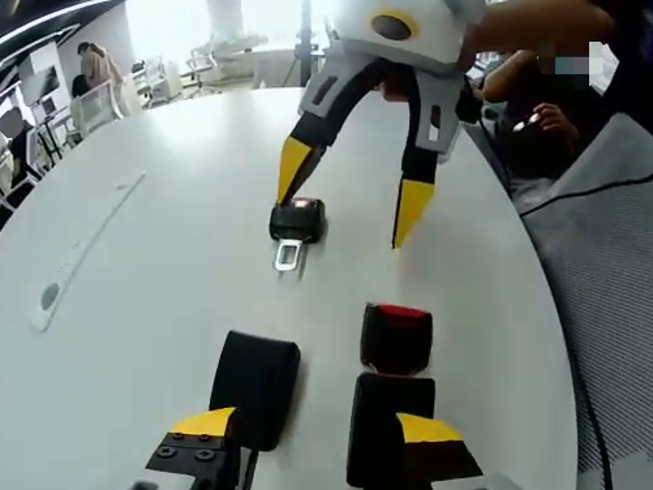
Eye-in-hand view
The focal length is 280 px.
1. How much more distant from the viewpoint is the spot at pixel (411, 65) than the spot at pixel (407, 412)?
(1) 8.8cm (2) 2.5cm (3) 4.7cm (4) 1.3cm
2
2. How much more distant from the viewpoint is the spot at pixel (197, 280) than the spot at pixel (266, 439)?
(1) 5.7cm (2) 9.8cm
2
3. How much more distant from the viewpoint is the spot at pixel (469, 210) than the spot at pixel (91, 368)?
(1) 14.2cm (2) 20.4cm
1
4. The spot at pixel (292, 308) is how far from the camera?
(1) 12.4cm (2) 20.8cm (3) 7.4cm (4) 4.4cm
2
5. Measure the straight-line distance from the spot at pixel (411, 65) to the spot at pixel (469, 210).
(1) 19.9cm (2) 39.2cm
1
